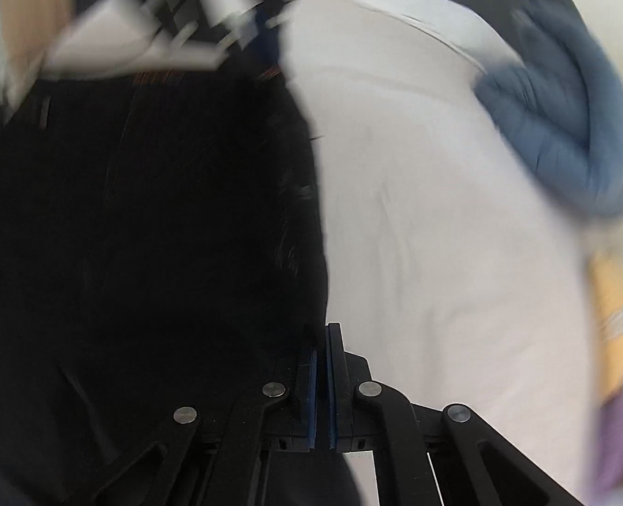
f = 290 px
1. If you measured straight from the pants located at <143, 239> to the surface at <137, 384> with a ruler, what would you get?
0.109 metres
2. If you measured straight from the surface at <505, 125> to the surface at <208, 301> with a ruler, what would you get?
0.733 metres
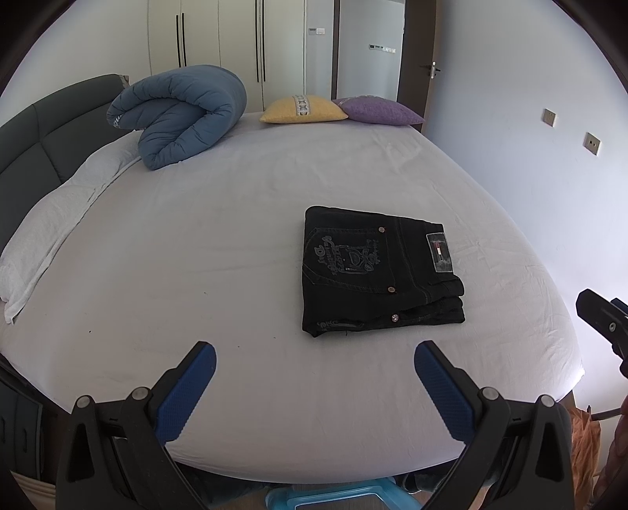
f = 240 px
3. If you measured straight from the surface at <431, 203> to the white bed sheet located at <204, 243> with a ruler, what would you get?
0.542 metres
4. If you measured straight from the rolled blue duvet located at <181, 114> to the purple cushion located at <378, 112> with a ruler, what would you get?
0.967 metres
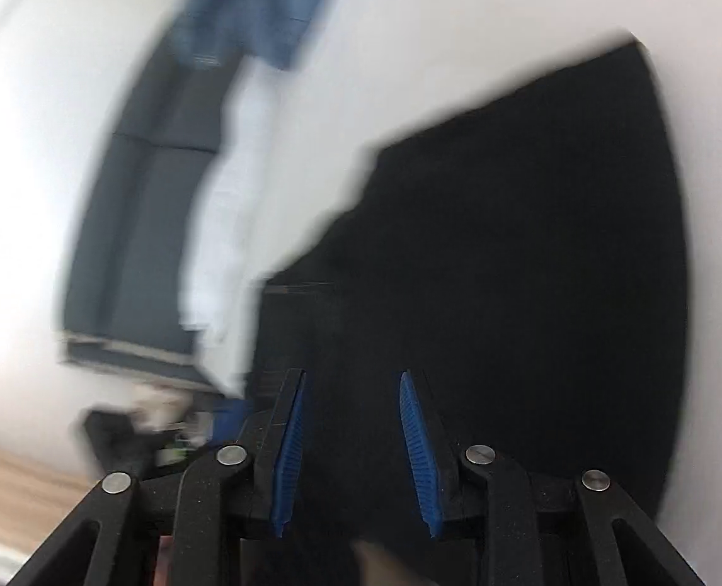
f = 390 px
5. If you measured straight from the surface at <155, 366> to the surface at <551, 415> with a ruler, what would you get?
1.726 metres
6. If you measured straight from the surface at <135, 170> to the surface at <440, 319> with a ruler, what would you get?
1.892 metres
